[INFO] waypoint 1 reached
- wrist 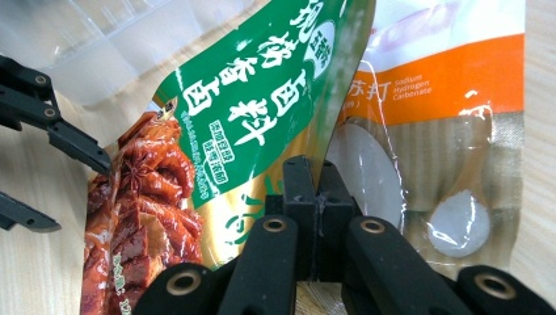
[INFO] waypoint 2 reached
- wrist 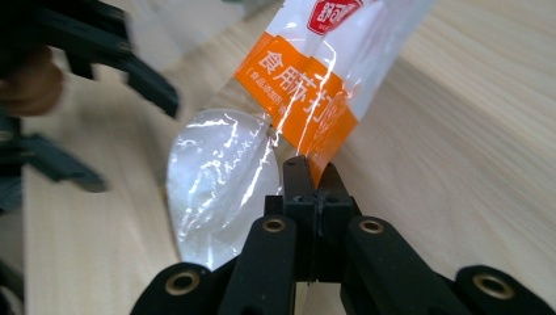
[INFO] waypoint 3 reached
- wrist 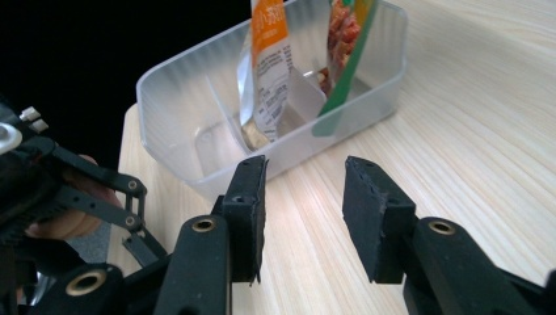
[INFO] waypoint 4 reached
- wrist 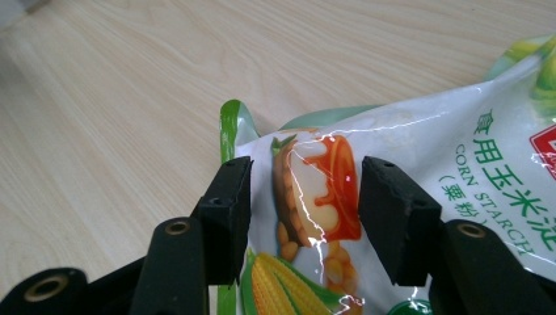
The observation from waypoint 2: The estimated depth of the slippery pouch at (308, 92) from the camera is 5.1 inches.
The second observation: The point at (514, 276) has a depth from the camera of 5.4 inches.
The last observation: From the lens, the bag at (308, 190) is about 4.0 inches away.
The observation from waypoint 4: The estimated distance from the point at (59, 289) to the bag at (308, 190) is 2.8 inches.
